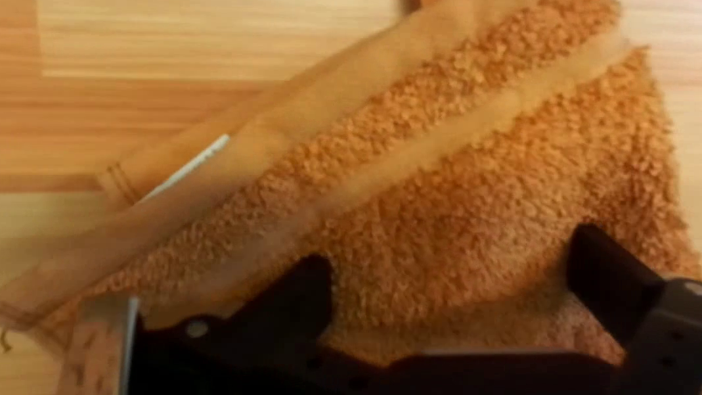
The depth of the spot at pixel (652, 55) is 163 millimetres.
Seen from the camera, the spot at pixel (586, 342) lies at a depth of 160 millimetres.
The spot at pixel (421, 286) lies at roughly 148 millimetres from the camera.
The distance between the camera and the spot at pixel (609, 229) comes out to 154 millimetres.
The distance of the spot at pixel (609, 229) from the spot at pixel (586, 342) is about 39 millimetres.
